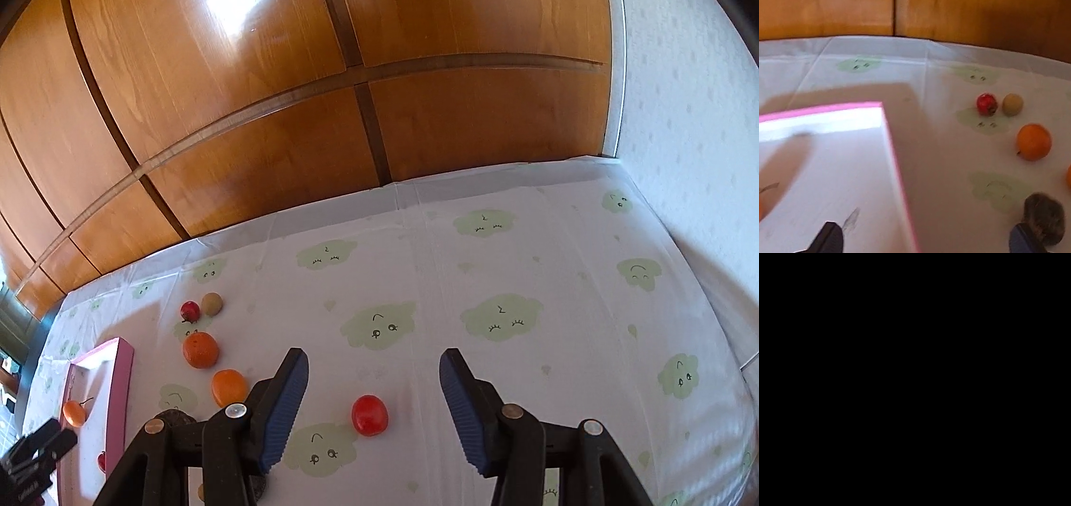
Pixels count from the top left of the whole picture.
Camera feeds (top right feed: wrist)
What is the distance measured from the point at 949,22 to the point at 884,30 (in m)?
0.11

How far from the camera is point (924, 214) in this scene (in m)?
0.22

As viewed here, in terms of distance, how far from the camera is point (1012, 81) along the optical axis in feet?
1.23

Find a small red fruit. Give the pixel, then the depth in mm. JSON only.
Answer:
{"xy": [986, 104], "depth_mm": 307}

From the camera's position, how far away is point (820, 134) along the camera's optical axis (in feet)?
0.89

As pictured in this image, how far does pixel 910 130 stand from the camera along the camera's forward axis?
0.951 ft

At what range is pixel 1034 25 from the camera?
1.402ft

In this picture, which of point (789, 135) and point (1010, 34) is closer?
point (789, 135)

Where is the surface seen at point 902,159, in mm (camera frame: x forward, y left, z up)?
(261, 12, -32)

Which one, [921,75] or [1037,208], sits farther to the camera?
[921,75]

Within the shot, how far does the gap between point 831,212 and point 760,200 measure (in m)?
0.07

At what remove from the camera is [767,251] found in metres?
0.18

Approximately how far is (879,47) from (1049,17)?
30.0 cm

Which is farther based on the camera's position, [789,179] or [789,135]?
[789,135]

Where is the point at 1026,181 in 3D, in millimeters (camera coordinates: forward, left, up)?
(251, -112, -55)

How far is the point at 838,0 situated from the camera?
421 millimetres

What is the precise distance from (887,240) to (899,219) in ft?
0.07

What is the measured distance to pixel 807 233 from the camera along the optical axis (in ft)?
0.63
